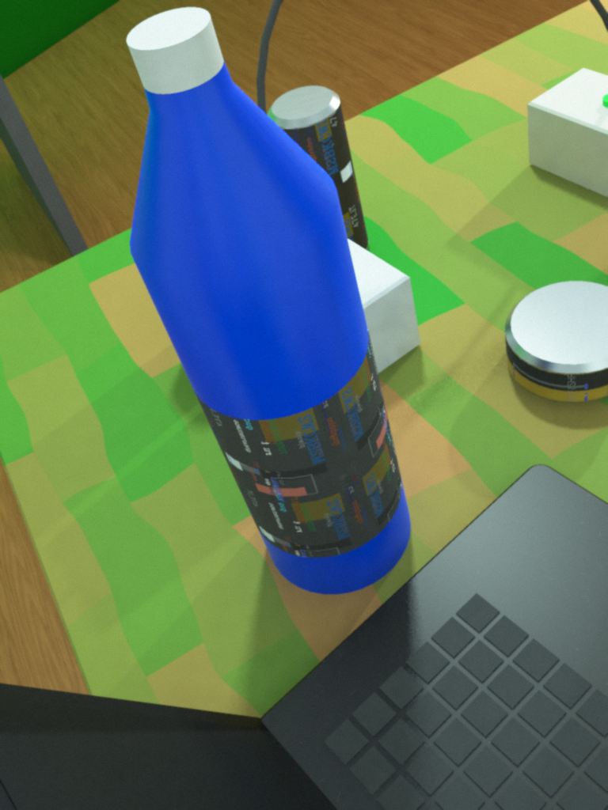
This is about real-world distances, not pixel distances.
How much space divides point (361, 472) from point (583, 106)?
40.4 centimetres

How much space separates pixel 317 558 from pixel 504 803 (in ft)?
0.488

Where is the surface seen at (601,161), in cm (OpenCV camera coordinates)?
(22.9, -18.7, 64.8)

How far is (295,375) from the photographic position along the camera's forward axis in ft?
1.165

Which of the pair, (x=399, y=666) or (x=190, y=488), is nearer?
(x=399, y=666)

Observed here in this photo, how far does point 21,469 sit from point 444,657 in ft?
1.107

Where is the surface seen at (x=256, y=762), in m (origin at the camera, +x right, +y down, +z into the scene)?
(-0.022, 0.161, 0.380)

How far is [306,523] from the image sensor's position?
0.431 m

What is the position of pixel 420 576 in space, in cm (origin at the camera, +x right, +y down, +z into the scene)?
(6.4, 9.5, 46.6)

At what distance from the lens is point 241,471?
1.365 ft

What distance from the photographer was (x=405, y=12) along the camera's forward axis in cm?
285.5

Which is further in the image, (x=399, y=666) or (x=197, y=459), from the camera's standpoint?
(x=197, y=459)

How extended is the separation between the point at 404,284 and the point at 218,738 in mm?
310

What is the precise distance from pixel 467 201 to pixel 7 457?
0.420 m

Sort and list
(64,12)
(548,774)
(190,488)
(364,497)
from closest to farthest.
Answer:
1. (548,774)
2. (364,497)
3. (190,488)
4. (64,12)

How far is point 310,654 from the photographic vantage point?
0.462m

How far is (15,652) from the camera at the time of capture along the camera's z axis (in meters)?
1.489

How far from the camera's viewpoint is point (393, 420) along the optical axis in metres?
0.562

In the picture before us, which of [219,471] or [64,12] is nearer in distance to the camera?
[219,471]

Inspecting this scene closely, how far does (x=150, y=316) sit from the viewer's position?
69.5 centimetres

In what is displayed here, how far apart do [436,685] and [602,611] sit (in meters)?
0.093

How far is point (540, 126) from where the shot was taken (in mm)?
681

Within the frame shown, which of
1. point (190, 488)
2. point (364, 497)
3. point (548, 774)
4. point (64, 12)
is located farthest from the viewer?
point (64, 12)
